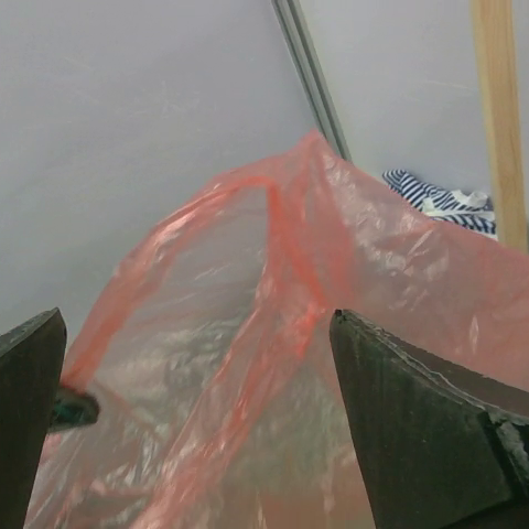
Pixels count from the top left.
I need to line up with the light wooden stand at pixel [504, 98]. How far sideways?
Answer: Approximately 23.5 cm right.
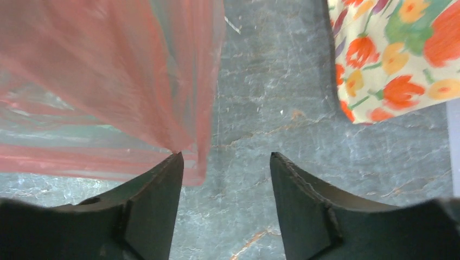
I need to line up with the red trash bag at pixel [109, 62]. How far sideways?
Answer: Approximately 13.8 cm left.
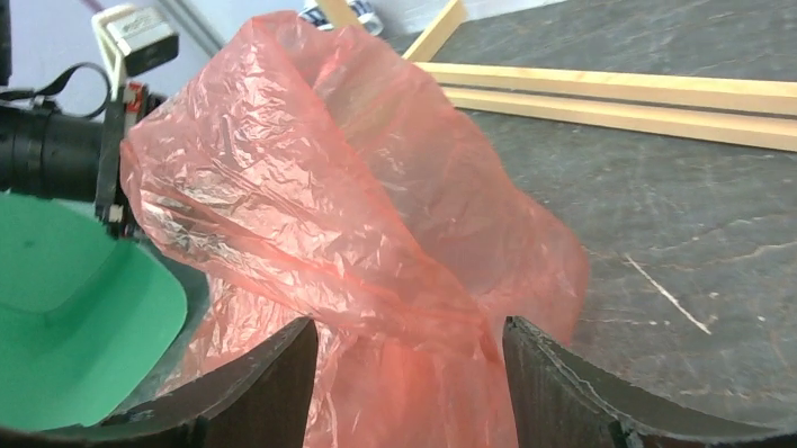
I need to line up with the trash bag at pixel [315, 180]. How far sideways?
Answer: Approximately 3.2 cm left.
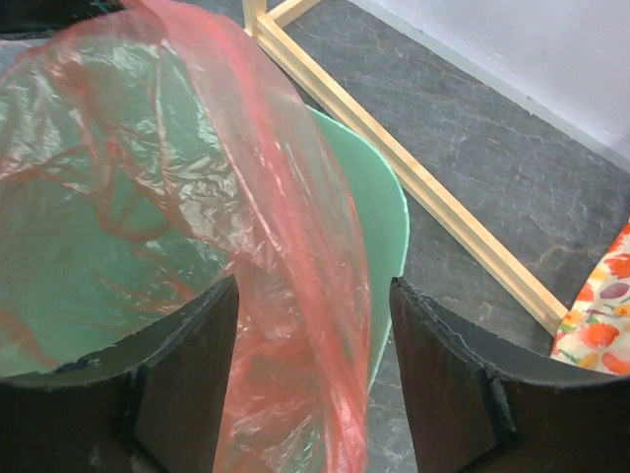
I need to line up with the trash bag at pixel [130, 176]. How far sideways?
Answer: Approximately 9.2 cm left.
